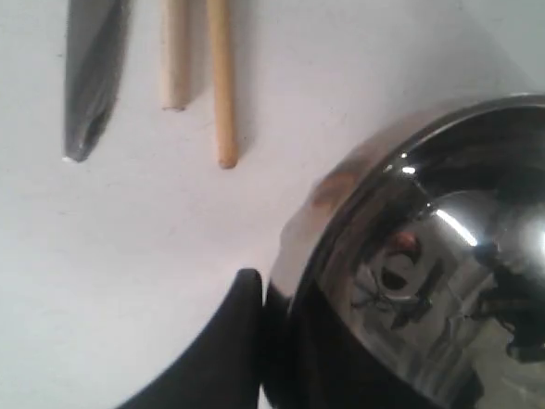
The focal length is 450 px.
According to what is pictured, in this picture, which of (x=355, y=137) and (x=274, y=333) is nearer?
(x=274, y=333)

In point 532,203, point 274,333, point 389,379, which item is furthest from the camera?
point 532,203

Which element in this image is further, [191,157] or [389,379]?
[191,157]

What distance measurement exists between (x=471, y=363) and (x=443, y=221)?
1.75 inches

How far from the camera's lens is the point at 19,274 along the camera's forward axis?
0.498ft

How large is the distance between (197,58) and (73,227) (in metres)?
0.071

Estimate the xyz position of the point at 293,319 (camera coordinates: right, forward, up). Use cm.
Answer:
(0.4, 9.2, -2.3)

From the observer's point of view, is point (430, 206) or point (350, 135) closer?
point (430, 206)

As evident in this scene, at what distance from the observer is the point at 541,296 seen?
0.147 metres

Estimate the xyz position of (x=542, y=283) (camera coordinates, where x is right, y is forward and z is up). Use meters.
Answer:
(0.085, 0.147, -0.025)

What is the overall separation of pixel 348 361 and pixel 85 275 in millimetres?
109

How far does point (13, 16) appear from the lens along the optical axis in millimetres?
142

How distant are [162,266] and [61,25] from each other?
8.6 centimetres

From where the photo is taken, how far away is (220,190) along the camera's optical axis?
163mm

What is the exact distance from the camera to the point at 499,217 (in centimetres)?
14.7

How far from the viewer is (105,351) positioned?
0.161m

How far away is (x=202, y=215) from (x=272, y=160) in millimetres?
32

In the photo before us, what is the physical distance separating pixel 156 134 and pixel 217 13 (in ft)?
0.153

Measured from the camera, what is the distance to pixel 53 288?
0.155m

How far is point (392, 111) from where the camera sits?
172mm

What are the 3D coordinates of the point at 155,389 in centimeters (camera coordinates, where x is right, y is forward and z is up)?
(-1.7, 6.9, -2.7)

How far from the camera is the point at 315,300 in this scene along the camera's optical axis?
9.9 centimetres

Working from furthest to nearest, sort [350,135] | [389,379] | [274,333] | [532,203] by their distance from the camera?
[350,135] > [532,203] > [274,333] > [389,379]
